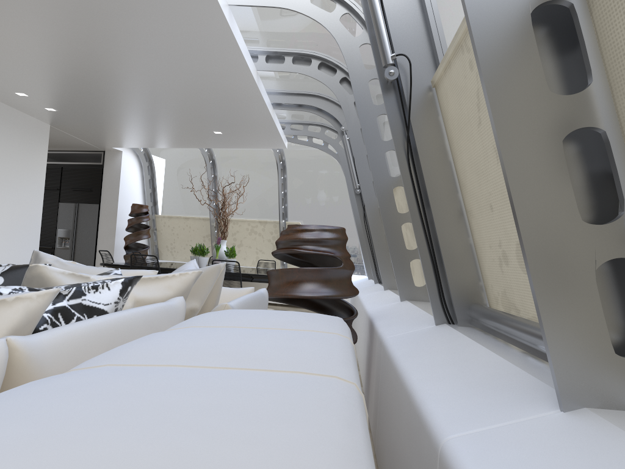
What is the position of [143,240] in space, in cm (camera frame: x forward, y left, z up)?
(1181, 368, -14)

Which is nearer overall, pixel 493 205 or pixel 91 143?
pixel 493 205

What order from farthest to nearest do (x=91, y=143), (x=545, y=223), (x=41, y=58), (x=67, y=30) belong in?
(x=91, y=143) → (x=41, y=58) → (x=67, y=30) → (x=545, y=223)

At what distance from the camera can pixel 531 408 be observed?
1249 mm

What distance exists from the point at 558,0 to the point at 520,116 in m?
0.28

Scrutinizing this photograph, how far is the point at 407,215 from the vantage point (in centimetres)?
428

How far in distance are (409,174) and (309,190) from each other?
816cm

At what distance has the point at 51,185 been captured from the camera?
11.4 m

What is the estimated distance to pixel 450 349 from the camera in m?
2.10

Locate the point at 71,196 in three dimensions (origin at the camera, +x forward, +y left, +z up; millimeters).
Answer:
(11264, 5024, 794)

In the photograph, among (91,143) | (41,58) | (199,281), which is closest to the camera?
(199,281)

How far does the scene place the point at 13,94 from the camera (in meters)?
7.21

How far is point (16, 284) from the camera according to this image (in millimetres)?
2264

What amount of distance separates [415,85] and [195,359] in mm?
2191

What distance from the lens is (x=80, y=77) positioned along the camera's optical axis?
20.4ft

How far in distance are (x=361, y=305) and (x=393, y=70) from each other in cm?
306

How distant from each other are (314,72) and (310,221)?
530 cm

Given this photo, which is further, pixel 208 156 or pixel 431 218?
pixel 208 156

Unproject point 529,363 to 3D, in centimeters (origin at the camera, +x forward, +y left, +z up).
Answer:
(170, -68, -40)

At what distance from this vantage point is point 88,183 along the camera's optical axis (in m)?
11.2

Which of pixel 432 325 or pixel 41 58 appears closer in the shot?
pixel 432 325

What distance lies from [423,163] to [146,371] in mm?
2153

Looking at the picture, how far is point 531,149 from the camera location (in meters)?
1.20
